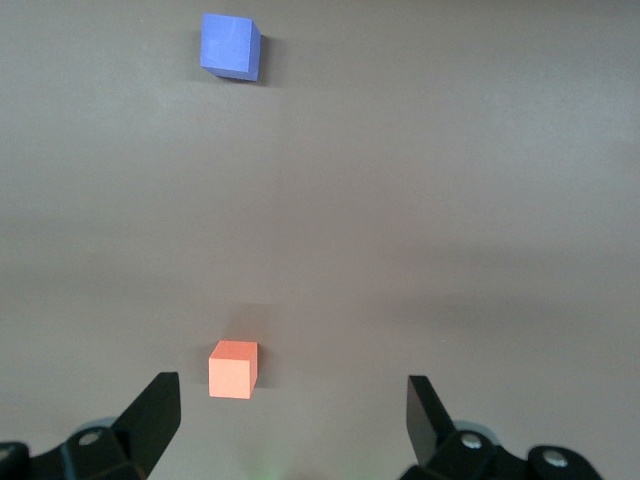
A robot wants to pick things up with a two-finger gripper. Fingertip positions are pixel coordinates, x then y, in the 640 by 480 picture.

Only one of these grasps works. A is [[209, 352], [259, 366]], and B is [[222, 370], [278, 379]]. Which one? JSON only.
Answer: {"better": "A", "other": "finger_hits_object"}

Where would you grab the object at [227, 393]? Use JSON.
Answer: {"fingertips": [[206, 364], [263, 368]]}

